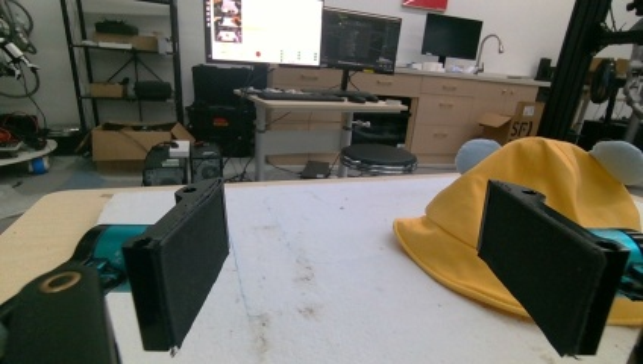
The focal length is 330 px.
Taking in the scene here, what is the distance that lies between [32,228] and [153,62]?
2.940m

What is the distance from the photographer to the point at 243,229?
1.157 feet

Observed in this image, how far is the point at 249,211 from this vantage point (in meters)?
0.397

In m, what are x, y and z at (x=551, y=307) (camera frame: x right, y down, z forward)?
(0.052, 0.028, 0.074)

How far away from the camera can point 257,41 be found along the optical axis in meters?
1.675

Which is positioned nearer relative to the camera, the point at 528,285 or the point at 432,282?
the point at 528,285

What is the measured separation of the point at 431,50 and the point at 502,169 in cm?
333.2

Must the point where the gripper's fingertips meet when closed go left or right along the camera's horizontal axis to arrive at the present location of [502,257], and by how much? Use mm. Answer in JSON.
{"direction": "right", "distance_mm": 41}

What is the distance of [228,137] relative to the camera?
9.002 ft

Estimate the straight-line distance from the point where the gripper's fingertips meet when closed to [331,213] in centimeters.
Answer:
30.1

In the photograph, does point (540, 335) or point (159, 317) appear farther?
point (540, 335)

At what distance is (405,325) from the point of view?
238 millimetres

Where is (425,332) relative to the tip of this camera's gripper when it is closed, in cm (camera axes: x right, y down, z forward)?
(6.4, 9.9, 11.8)

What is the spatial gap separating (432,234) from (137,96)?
2932 mm

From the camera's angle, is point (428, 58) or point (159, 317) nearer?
point (159, 317)

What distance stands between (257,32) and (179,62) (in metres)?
1.400

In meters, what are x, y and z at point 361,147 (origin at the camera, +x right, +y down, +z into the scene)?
(0.174, -0.149, 1.440)

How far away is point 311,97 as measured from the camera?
1688 millimetres

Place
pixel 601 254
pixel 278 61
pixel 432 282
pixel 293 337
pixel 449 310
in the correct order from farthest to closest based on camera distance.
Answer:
pixel 278 61 → pixel 432 282 → pixel 449 310 → pixel 293 337 → pixel 601 254

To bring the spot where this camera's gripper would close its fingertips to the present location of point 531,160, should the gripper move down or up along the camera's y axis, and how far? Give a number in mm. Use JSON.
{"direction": "up", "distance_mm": 28}

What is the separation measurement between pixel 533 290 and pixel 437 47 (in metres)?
3.605

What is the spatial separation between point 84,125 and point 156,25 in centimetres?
100.9

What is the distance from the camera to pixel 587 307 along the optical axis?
0.064 m

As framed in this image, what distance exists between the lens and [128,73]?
2814mm

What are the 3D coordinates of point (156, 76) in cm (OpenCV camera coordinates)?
(-144.9, -92.8, 287.8)

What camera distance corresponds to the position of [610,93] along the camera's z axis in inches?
126.63

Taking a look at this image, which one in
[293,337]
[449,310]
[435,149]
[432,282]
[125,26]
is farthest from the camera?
[435,149]
